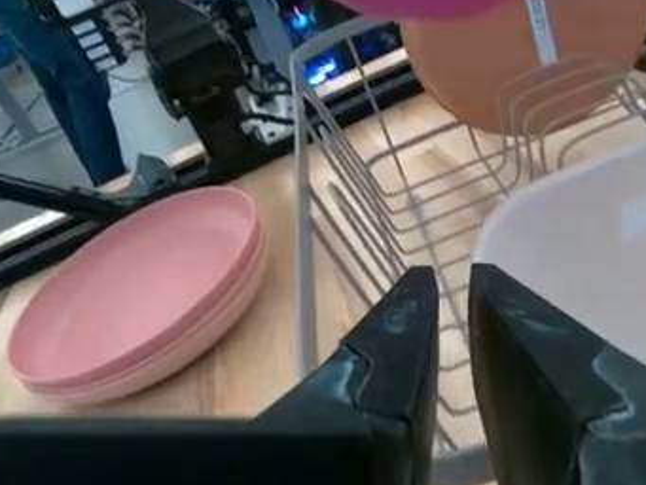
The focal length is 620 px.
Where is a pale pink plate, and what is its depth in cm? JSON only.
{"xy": [148, 279], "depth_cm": 47.6}
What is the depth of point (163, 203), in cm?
52.7
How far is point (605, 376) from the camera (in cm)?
6.5
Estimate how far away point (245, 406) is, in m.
0.353
